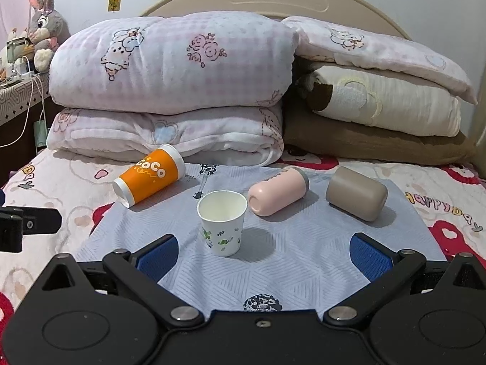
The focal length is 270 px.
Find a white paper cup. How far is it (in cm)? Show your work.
Position in the image: (221, 211)
Edges: (213, 252), (225, 190)
Size in the image = √((225 − 213)² + (252 − 190)²) = 63 px
Actual size ≈ 9.2 cm
Distance from the camera = focal length × actual size ÷ size in the image = 270 × 9.2 ÷ 63 = 39.4 cm
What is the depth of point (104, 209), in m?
0.449
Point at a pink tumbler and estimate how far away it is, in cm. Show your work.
Position in the image: (275, 193)
Edges: (270, 177), (285, 206)
Size in the image = √((285 − 270)² + (206 − 177)²) = 33 px
Actual size ≈ 5.6 cm
Distance from the camera = focal length × actual size ÷ size in the image = 270 × 5.6 ÷ 33 = 45.8 cm
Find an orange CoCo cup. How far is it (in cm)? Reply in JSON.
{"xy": [161, 167], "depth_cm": 46.6}
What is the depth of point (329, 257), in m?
0.382
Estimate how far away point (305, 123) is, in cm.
68.1
